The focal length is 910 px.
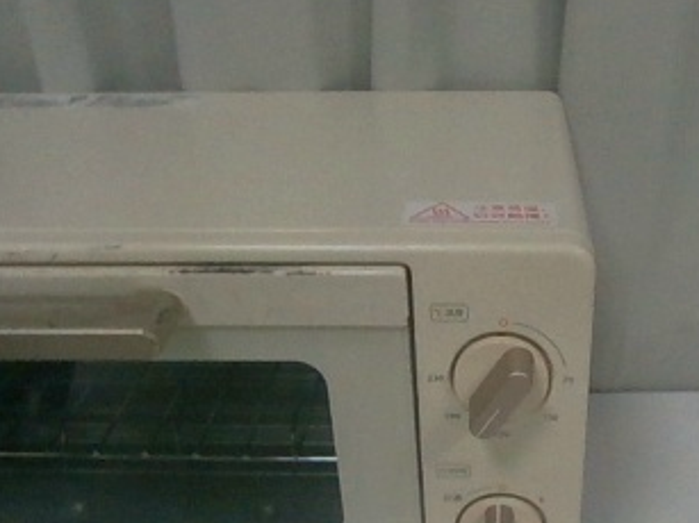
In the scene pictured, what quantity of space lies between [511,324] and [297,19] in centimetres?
22.8

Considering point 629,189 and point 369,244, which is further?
point 629,189

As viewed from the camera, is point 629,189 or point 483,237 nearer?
point 483,237

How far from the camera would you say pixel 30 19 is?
0.490 meters

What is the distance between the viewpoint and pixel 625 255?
0.524 metres

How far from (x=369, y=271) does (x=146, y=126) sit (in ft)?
0.597

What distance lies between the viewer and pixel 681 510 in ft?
1.543

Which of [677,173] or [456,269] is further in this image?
[677,173]

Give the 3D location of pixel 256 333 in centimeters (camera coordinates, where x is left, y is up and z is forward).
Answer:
(3.2, -2.6, 32.6)

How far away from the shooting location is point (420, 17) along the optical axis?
468 mm

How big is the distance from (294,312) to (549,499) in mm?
128

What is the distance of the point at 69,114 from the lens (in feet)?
1.542

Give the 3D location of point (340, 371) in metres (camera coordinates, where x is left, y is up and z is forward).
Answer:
(0.003, -0.040, 0.332)

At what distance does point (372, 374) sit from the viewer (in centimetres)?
33.1

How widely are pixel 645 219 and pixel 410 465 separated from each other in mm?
241

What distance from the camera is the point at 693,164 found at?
0.492 m

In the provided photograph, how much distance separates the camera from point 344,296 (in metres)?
0.316

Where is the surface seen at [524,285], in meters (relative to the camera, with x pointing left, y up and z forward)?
(-0.061, -0.008, 0.310)

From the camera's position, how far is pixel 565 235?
31.1 cm

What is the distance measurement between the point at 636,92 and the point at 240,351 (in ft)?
0.871

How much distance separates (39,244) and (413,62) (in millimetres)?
227
